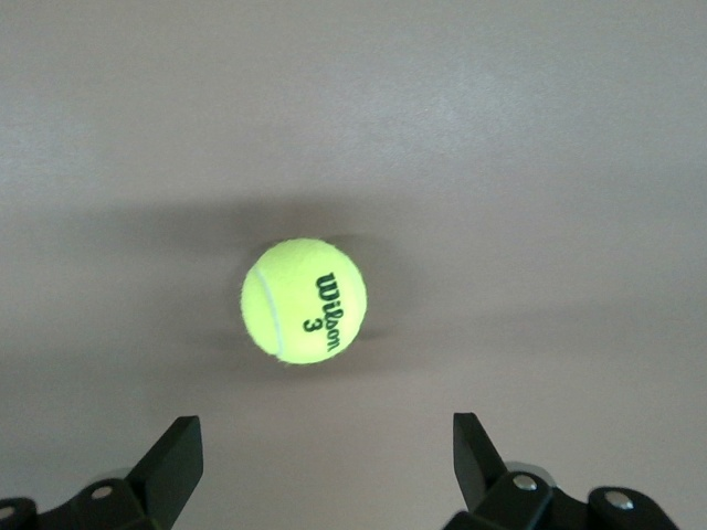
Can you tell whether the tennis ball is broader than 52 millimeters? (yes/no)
yes
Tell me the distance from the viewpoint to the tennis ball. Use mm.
Roughly 211 millimeters.
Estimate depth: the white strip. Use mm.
Approximately 214 millimeters.
